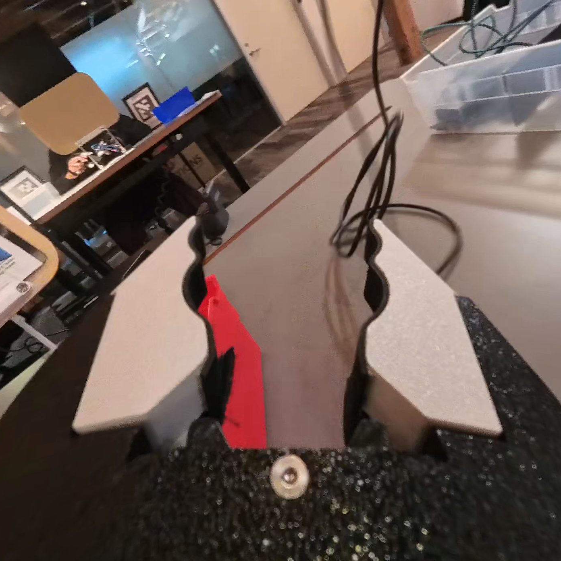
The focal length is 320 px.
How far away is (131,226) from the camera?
193.7 cm

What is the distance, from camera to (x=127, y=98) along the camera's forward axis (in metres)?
2.35

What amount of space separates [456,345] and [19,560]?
0.09m

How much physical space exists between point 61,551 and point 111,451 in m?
0.01

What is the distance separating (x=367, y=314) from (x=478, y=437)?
0.26m

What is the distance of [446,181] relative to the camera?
1.296ft

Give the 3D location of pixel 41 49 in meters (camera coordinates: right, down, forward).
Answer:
(-0.933, -0.908, 1.197)

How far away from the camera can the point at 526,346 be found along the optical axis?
22.6 cm

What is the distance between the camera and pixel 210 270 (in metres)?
0.57

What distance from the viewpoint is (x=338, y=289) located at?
1.194 ft

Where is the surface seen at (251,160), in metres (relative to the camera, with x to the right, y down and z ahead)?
(-0.345, -1.458, 3.746)

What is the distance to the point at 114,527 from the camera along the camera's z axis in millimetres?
48

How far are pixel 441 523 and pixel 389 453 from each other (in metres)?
0.01

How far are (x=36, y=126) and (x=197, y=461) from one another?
1809mm

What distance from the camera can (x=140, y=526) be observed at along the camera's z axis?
4.8cm

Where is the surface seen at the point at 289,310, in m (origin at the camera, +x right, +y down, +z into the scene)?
(0.010, 0.032, 0.384)

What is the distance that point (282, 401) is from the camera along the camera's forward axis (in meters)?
0.30
